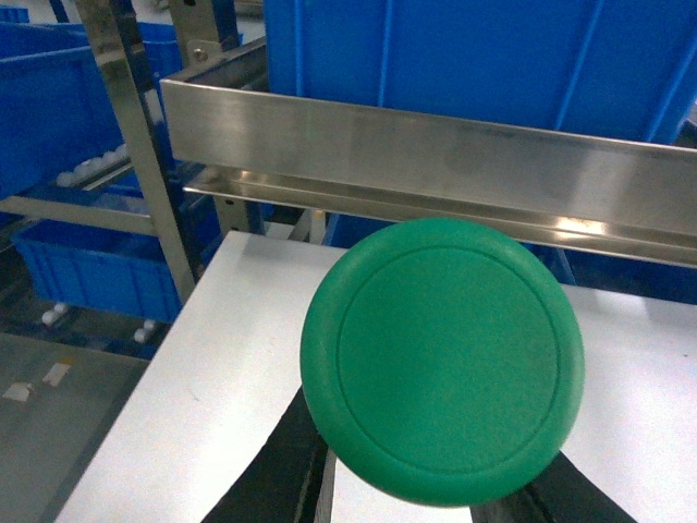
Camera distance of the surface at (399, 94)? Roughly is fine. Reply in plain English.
34 centimetres from the camera.
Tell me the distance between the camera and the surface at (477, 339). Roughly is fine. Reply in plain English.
Roughly 6 centimetres.
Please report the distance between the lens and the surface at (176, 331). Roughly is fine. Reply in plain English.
It's roughly 40 centimetres from the lens.
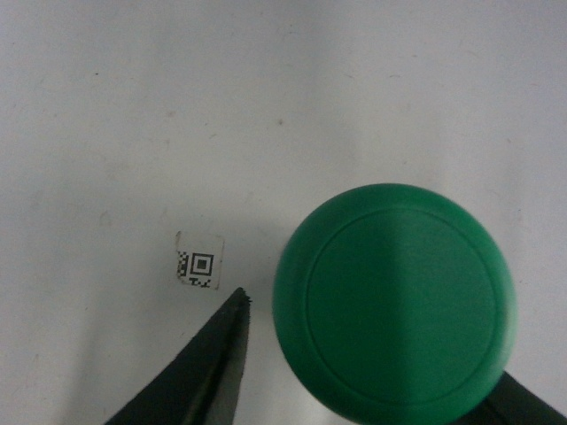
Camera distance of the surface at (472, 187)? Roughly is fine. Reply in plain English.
13 centimetres from the camera.
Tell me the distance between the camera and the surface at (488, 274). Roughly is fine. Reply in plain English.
Roughly 6 centimetres.
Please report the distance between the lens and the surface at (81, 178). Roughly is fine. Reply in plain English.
It's roughly 13 centimetres from the lens.
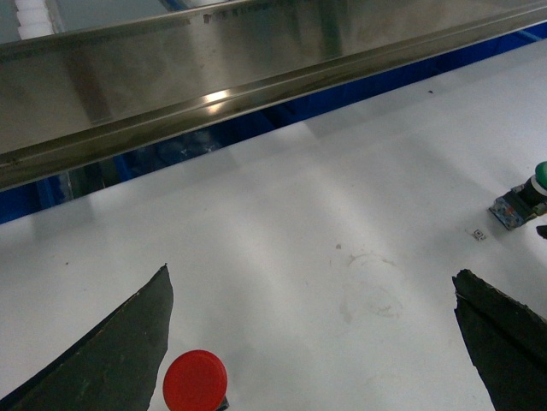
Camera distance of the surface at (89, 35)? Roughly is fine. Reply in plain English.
21 centimetres from the camera.
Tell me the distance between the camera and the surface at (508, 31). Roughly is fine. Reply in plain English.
Roughly 46 centimetres.
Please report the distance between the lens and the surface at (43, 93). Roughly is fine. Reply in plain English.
It's roughly 23 centimetres from the lens.
